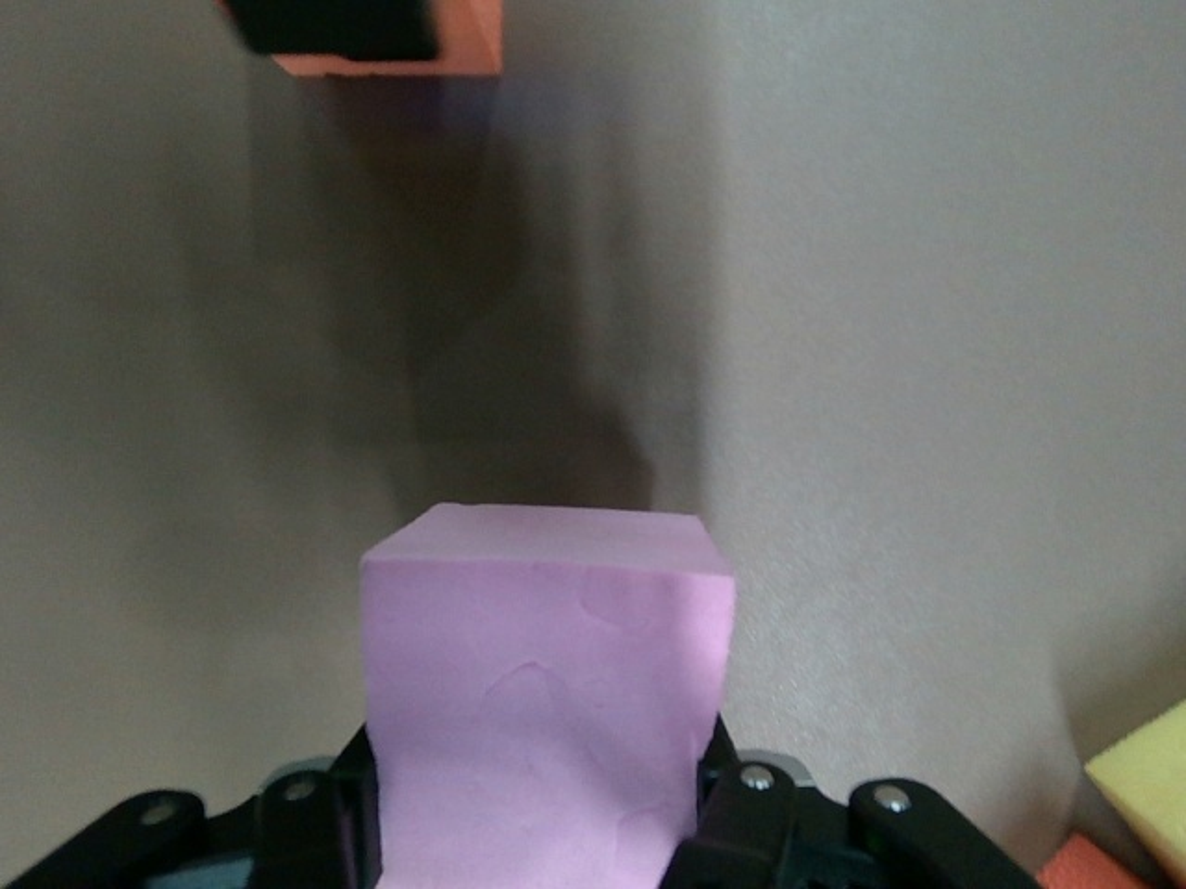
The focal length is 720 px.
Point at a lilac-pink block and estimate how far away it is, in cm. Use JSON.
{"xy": [545, 647], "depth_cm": 11.2}
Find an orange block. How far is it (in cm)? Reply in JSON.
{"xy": [475, 54], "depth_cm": 19.0}
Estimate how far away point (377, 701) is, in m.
0.11
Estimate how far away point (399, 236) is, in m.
0.20
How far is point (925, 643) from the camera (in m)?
0.21
